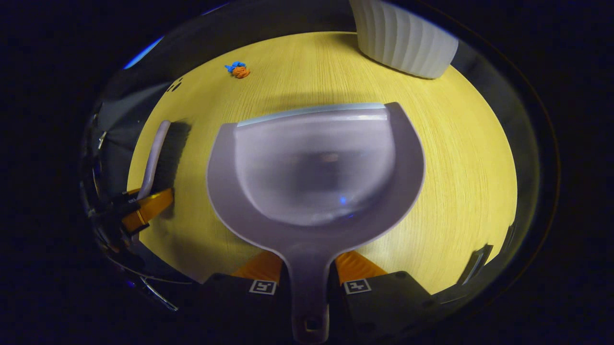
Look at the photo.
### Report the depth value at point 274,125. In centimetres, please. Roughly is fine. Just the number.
17

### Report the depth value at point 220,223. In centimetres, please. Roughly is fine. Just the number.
16

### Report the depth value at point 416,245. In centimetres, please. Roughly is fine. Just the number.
12

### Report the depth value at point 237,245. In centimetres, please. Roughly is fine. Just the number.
15

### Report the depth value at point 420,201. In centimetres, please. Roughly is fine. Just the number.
13

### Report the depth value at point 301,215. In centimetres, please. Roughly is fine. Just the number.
15

